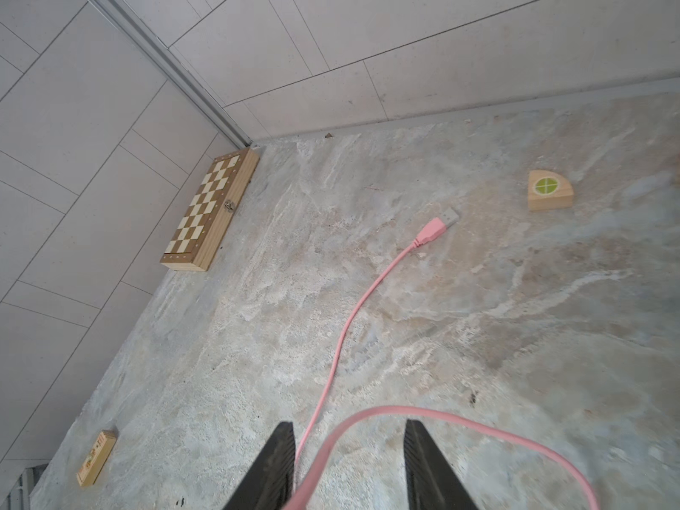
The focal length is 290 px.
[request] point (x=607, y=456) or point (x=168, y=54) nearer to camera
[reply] point (x=607, y=456)
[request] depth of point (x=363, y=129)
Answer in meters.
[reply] 0.457 metres
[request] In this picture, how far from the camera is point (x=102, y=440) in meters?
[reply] 0.411 metres
